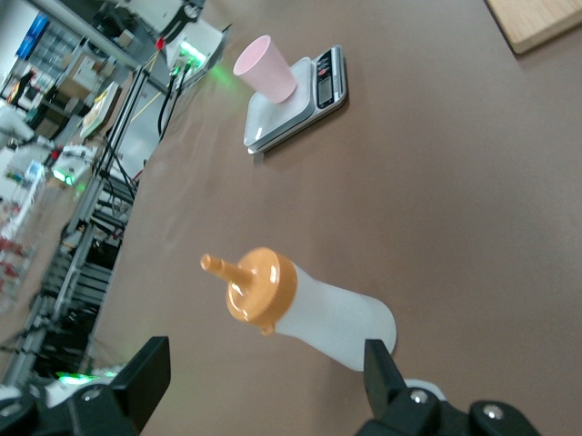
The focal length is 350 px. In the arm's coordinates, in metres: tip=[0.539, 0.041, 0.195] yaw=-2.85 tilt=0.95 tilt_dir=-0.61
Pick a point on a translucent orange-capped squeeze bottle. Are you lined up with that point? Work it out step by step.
Translucent orange-capped squeeze bottle: pixel (271, 294)
Going straight down, the gripper lands at: (433, 386)
Error right in the picture ≈ -0.037 m
Error up in the picture ≈ 0.047 m
Picture right, in the arm's axes = (cos(yaw), sin(yaw)) = (cos(-2.85), sin(-2.85)) = (-0.958, -0.287)
Picture up, in the arm's axes = (-sin(yaw), cos(yaw)) = (0.287, -0.958)
Move = error right × picture right + error up × picture up = -0.037 × (-0.958, -0.287) + 0.047 × (0.287, -0.958) = (0.049, -0.034) m
Goal = tip + move = (0.539, 0.041) + (0.049, -0.034) = (0.588, 0.007) m
Length of the move = √(0.049² + (-0.034)²) = 0.060 m
Lined up (within 0.02 m)? 0.060 ≥ 0.02, so no
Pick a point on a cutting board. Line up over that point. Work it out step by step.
Cutting board: pixel (528, 22)
Going straight down, the gripper lands at: (433, 386)
Error right in the picture ≈ 0.184 m
Error up in the picture ≈ 0.331 m
Picture right, in the arm's axes = (cos(yaw), sin(yaw)) = (cos(-2.85), sin(-2.85)) = (-0.958, -0.287)
Picture up, in the arm's axes = (-sin(yaw), cos(yaw)) = (0.287, -0.958)
Move = error right × picture right + error up × picture up = 0.184 × (-0.958, -0.287) + 0.331 × (0.287, -0.958) = (-0.081, -0.370) m
Goal = tip + move = (0.539, 0.041) + (-0.081, -0.370) = (0.458, -0.329) m
Length of the move = √((-0.081)² + (-0.370)²) = 0.379 m
Lined up already (within 0.02 m)? 0.379 ≥ 0.02, so no
